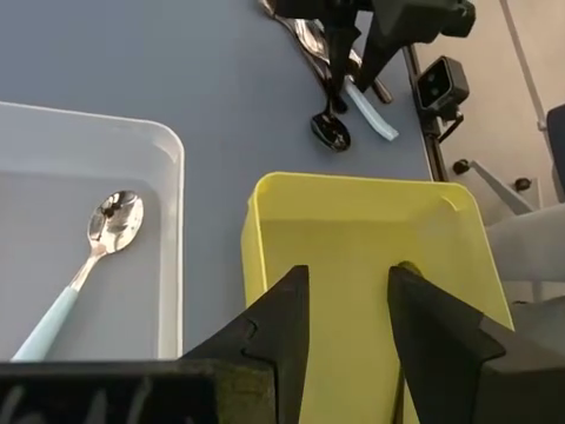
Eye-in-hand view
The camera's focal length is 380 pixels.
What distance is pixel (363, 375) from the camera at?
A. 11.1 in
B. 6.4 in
A.

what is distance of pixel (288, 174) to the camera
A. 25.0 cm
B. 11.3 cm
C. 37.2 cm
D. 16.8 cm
A.

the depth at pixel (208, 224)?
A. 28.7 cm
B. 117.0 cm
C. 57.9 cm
A.

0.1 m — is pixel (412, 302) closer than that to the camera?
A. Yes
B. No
A.

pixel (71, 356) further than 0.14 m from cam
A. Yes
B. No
A.

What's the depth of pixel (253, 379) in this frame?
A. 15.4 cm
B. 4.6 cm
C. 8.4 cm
B.

